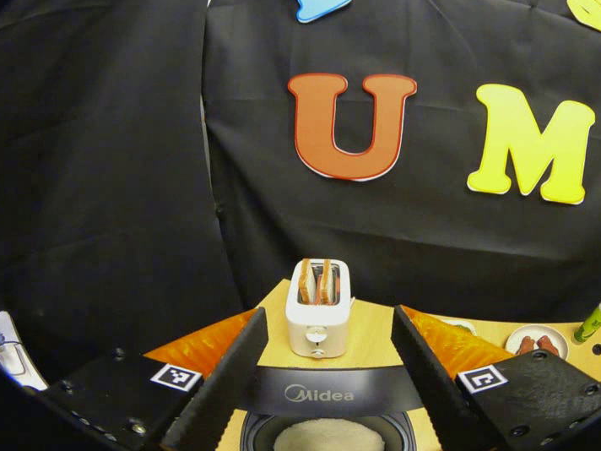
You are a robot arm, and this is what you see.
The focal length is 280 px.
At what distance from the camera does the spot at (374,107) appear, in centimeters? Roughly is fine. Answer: About 56 centimeters.
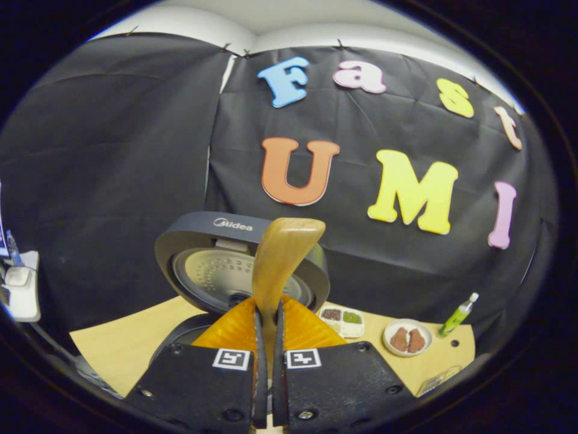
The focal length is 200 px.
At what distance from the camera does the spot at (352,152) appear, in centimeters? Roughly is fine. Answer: About 70 centimeters.
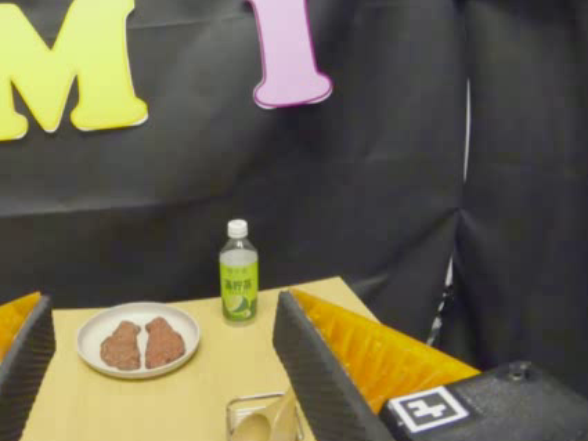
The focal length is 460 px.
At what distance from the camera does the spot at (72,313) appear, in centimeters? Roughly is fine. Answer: About 76 centimeters.
